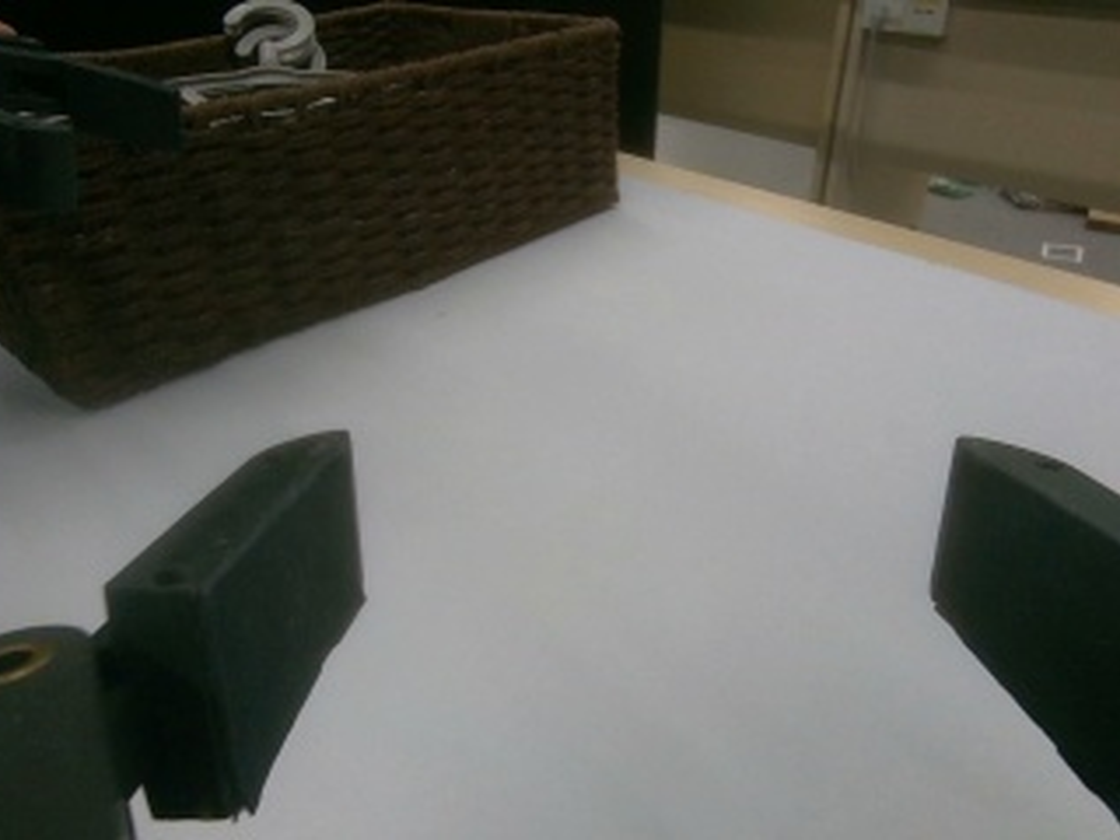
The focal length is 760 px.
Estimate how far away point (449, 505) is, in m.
0.30
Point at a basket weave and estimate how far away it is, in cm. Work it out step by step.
Pixel: (348, 183)
Edge pixels: (252, 96), (343, 308)
Apparent span = sqrt((343 - 252)**2 + (308 - 96)**2) = 231 px
True span ~ 11.4 cm
Distance = focal length * true span / apparent span = 760 * 11.4 / 231 = 37.5 cm
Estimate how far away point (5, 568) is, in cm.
27.4
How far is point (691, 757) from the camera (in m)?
0.21
